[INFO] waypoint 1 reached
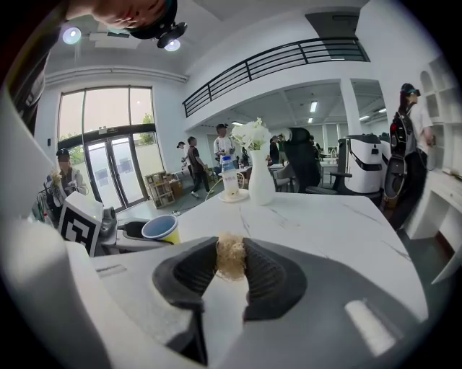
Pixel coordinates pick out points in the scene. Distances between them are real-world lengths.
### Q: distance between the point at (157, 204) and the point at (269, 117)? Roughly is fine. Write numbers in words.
eighteen feet

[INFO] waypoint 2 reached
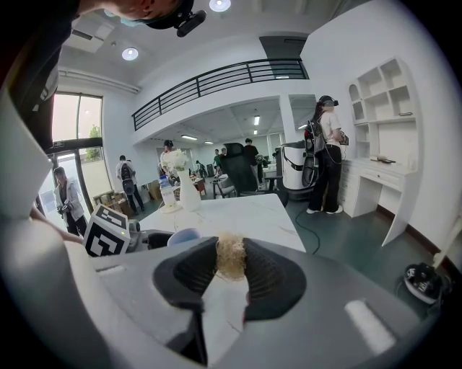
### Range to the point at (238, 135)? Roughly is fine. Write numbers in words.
sixteen feet

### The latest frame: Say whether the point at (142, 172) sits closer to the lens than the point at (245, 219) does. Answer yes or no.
no

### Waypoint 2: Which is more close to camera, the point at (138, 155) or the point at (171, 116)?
the point at (171, 116)

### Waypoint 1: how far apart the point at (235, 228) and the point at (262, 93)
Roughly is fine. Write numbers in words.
ten feet

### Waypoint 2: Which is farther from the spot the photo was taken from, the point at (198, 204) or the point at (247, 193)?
the point at (247, 193)

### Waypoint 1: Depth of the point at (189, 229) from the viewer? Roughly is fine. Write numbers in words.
one foot

